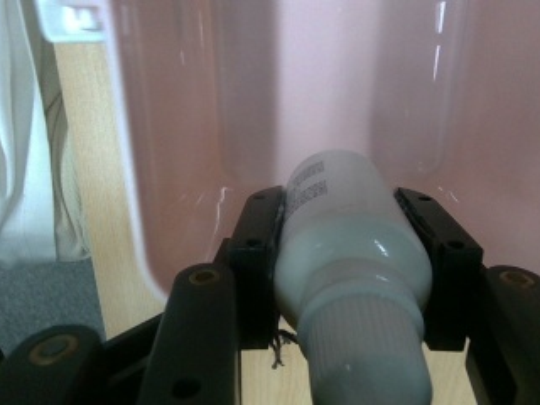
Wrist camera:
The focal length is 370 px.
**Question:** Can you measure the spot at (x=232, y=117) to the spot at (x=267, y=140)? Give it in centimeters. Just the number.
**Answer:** 2.5

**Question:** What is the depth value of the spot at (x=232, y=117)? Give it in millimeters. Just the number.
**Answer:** 223

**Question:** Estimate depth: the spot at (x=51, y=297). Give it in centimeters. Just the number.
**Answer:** 98.7

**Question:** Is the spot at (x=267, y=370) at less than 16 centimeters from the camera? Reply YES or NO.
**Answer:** NO

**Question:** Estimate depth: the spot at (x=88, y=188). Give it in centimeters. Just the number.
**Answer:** 24.2

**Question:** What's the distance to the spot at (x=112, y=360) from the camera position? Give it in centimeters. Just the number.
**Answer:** 6.7

